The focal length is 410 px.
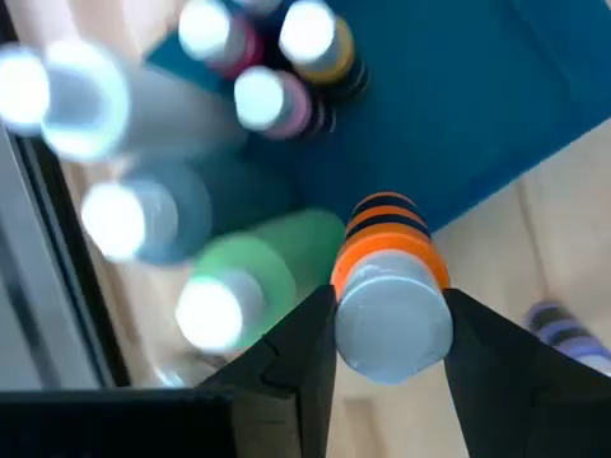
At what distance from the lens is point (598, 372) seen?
0.059 metres

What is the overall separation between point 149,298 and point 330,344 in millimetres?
307

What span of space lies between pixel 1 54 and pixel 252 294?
0.322 m

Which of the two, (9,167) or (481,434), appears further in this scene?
(9,167)

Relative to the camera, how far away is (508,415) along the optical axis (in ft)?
0.208

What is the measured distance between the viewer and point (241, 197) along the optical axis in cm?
20.9

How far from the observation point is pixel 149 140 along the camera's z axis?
19.8 centimetres

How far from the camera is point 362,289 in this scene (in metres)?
0.089

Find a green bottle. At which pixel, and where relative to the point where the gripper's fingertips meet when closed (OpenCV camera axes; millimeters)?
(262,260), offset (-39, -7, 67)

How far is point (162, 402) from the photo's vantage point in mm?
37

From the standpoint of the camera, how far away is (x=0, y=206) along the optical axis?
392 mm

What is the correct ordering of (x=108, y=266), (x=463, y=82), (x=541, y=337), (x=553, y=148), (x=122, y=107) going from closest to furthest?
1. (x=122, y=107)
2. (x=553, y=148)
3. (x=541, y=337)
4. (x=463, y=82)
5. (x=108, y=266)

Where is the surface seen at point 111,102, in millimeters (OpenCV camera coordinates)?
(-80, -53, 181)

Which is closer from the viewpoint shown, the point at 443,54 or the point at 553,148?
the point at 553,148

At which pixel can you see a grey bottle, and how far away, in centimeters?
(157, 218), 16.4 centimeters

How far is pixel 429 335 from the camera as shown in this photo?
8.8 centimetres

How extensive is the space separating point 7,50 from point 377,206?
1.145 ft

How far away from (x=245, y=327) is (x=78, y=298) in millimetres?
263

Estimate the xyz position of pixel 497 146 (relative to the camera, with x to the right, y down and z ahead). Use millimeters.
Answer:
(129, -55, 265)
